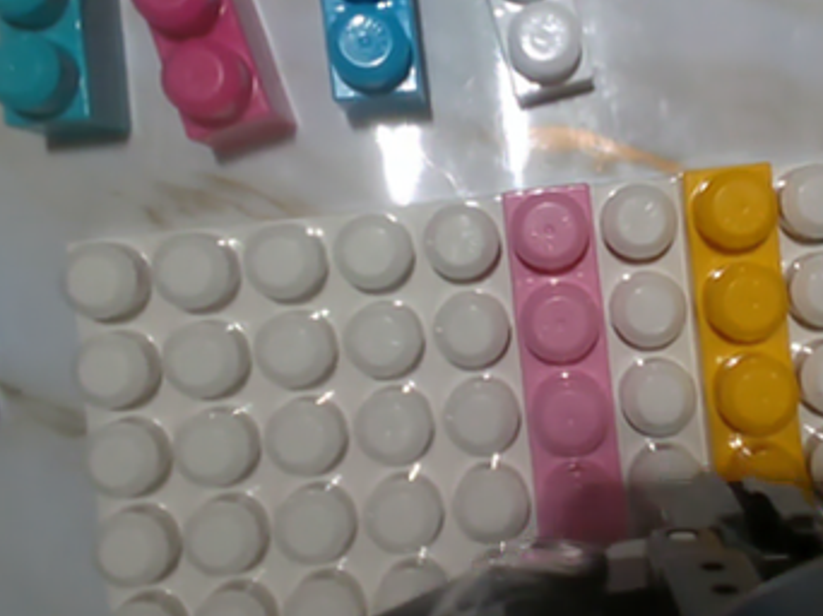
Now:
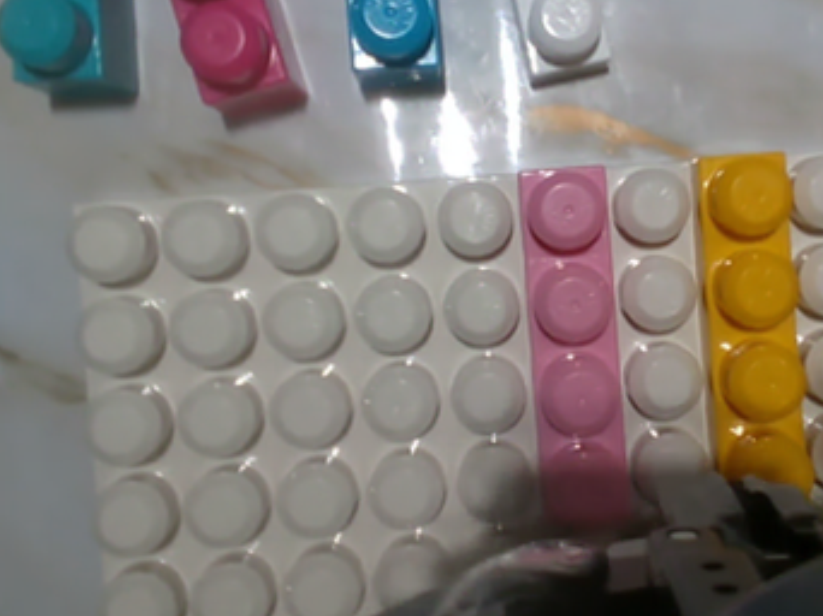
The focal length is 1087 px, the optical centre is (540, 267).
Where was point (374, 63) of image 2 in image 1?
[352, 92]
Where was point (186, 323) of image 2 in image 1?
[179, 355]
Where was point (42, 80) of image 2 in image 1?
[33, 122]
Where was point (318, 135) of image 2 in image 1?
[306, 164]
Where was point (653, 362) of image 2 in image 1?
[647, 378]
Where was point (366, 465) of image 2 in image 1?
[363, 490]
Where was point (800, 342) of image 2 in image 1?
[796, 353]
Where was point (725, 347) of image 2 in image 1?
[718, 361]
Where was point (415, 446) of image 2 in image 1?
[414, 471]
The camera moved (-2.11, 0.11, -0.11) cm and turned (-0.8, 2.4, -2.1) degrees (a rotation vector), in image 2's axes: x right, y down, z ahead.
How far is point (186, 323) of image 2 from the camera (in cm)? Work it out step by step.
Same point in image 1: (179, 355)
Lens distortion: small
Without the rotation = (179, 355) rotated by (0.8, -2.4, 2.1) degrees = (125, 327)
Disparity in x = 125 − 186 = -61 px
Pixels from centre = 125 − 540 = -415 px
Depth = (focal length × move right − pixels from centre × move ahead) / disparity = (1087 × (-2.11) − (-415) × (-0.11)) / (-61) = (-2293.57 − 45.65) / (-61) = -2339.22 / (-61) = 38.3 cm
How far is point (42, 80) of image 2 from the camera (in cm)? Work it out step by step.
Same point in image 1: (33, 122)
Lens distortion: small
Without the rotation = (33, 122) rotated by (0.8, -2.4, 2.1) degrees = (-19, 84)
Disparity in x = -19 − 42 = -61 px
Pixels from centre = -19 − 540 = -559 px
Depth = (focal length × move right − pixels from centre × move ahead) / disparity = (1087 × (-2.11) − (-559) × (-0.11)) / (-61) = (-2293.57 − 61.49) / (-61) = -2355.06 / (-61) = 38.6 cm
